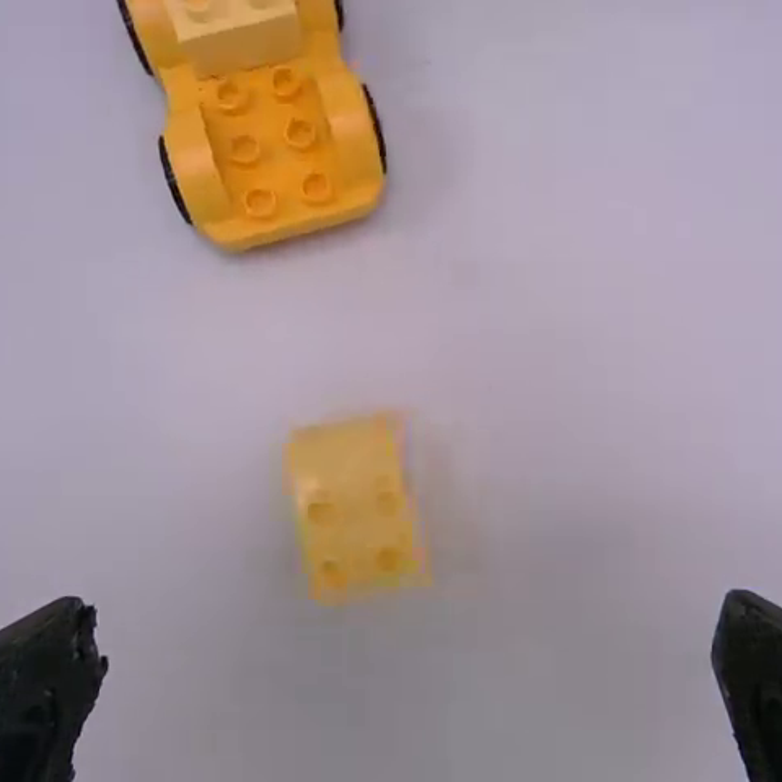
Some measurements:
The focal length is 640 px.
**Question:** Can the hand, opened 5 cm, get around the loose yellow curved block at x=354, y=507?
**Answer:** Yep

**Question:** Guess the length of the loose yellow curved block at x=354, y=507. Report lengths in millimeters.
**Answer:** 48 mm

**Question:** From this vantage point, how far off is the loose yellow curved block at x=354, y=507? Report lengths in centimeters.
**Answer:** 17.0 cm

